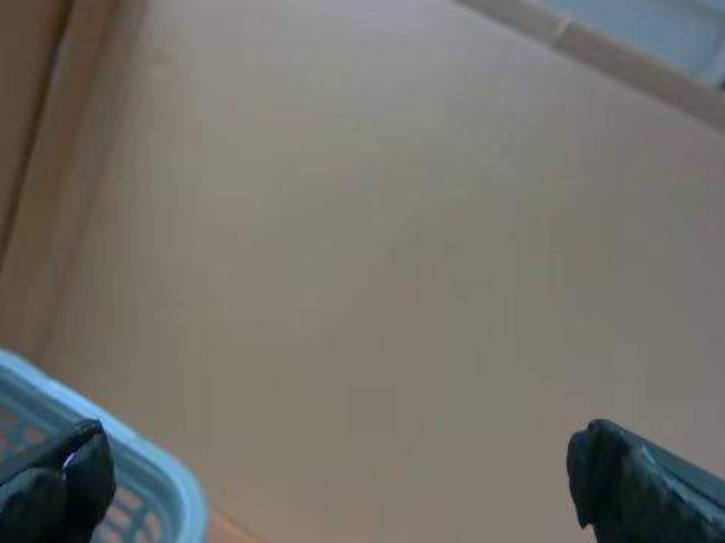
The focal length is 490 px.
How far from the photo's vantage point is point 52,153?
637 millimetres

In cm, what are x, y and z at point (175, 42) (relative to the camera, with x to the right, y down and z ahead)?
(-24.5, -30.1, 63.4)

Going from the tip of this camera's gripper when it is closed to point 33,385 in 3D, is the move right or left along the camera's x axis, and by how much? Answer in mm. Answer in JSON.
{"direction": "left", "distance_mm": 281}

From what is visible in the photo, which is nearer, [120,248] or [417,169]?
[417,169]

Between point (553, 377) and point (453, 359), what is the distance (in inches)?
4.50

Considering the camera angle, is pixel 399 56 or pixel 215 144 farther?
pixel 215 144

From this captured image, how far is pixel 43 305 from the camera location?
73.9cm

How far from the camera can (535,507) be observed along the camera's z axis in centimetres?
60.0

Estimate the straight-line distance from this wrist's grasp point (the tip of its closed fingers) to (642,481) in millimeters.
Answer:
51

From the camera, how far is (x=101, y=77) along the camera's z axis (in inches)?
25.32

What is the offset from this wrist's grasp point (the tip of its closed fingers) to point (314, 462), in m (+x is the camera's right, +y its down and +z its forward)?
(-0.063, 0.231, 0.582)

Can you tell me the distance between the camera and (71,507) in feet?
0.270

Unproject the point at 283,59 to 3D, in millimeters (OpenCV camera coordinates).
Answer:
(-98, -261, 598)

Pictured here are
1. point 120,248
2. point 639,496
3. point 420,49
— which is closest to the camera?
point 639,496

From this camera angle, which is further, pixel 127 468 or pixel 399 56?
pixel 399 56

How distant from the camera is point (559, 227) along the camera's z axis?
21.31 inches

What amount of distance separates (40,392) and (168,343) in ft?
1.007

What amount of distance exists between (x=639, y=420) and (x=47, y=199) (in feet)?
2.629

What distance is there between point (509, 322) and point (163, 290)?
477 mm

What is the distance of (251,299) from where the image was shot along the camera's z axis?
0.664m

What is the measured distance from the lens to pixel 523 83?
0.531 metres

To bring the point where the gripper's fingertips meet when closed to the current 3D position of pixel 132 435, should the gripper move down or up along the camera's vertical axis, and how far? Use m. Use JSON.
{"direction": "down", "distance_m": 0.103}

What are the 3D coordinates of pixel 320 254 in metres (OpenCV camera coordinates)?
(-0.053, -0.022, 0.625)

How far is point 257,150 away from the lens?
0.626 m

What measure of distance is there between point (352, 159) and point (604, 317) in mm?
339

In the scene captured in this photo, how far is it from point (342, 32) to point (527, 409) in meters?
0.496

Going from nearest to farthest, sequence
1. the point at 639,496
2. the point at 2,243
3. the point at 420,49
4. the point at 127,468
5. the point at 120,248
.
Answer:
the point at 639,496, the point at 127,468, the point at 420,49, the point at 2,243, the point at 120,248
